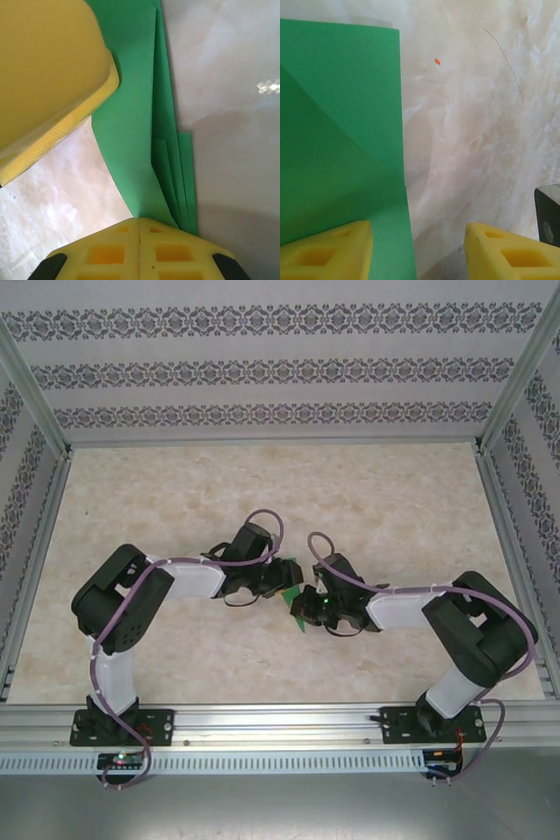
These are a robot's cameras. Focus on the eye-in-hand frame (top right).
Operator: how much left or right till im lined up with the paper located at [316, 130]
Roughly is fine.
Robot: It comes to 3 centimetres to the left.
